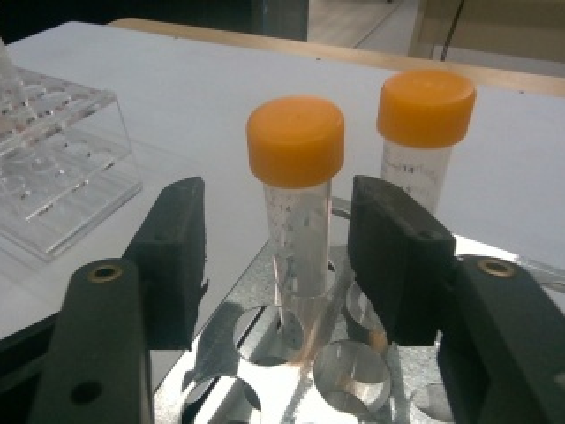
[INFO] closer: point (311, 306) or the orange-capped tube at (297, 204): the orange-capped tube at (297, 204)
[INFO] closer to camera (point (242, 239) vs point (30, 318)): point (30, 318)
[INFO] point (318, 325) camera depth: 4.2 inches
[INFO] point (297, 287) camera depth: 4.2 inches
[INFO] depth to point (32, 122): 7.7 inches
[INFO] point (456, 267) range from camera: 3.0 inches
